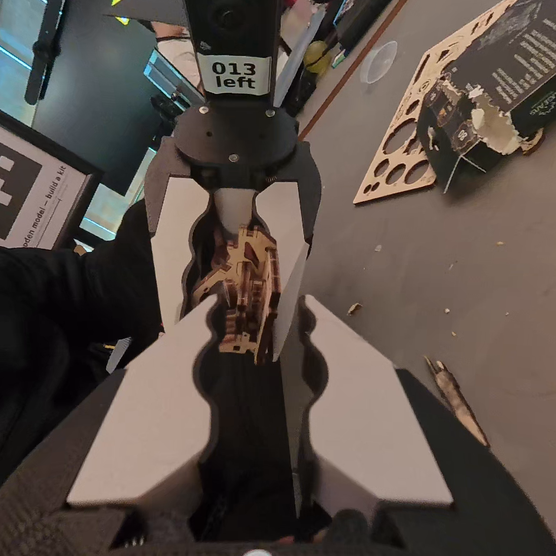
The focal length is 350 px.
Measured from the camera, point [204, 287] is 6.8 in away.
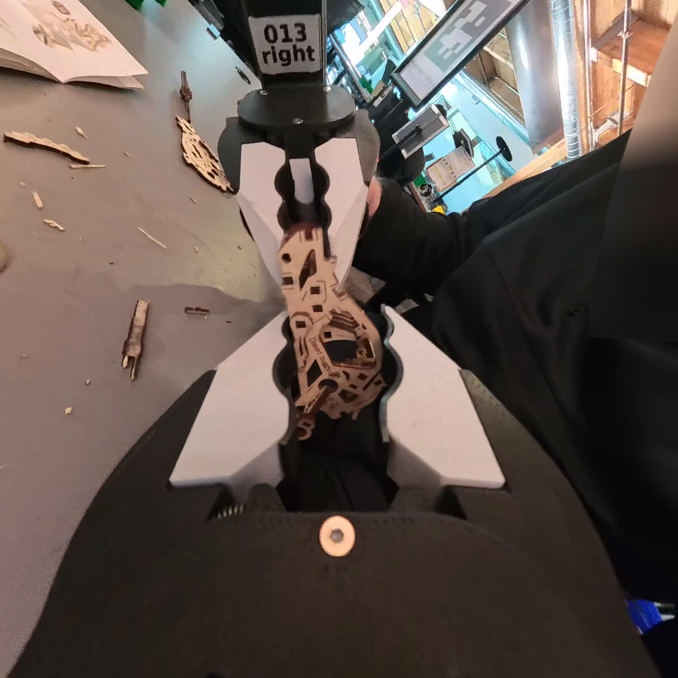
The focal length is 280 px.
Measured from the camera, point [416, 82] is 27.7 in away.
